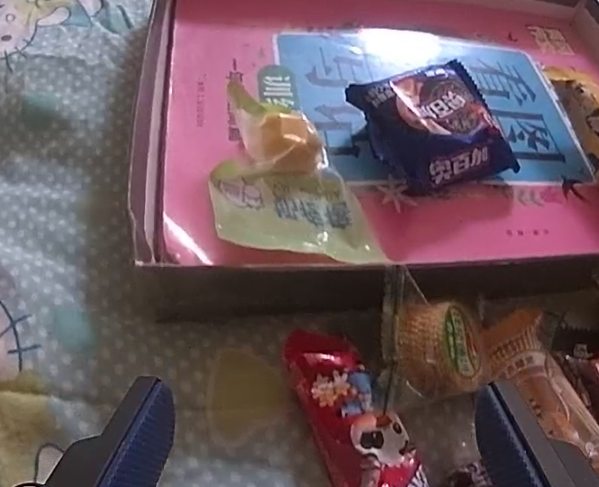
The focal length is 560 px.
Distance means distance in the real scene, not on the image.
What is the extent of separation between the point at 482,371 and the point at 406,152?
0.10 metres

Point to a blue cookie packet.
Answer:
(436, 131)

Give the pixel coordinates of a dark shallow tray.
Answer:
(152,131)

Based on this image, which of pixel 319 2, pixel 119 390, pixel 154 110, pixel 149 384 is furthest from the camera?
pixel 319 2

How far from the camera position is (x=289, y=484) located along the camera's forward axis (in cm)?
17.7

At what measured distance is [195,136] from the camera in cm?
25.2

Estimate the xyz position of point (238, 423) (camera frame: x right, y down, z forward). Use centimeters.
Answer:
(-2.2, 6.2, 18.6)

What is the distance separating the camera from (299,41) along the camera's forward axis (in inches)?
11.99

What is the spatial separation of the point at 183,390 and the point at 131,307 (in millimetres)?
39

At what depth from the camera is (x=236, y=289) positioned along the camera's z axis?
194 mm

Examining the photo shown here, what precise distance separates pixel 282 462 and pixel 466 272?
3.75 inches

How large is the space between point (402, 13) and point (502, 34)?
0.232 ft

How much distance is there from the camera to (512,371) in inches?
7.79

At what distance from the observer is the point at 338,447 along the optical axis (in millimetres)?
174

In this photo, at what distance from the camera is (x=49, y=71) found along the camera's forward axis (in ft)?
0.85

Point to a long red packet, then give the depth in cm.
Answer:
[387, 481], 16.6 cm

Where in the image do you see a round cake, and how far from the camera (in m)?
(436, 345), 0.180 m

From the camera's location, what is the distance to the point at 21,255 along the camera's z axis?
0.20 m

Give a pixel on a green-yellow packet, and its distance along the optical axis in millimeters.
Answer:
[287,201], 219 millimeters

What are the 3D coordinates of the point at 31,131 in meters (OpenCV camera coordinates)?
(-0.132, -0.054, 0.247)

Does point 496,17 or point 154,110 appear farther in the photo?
point 496,17

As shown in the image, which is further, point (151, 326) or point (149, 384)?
point (151, 326)
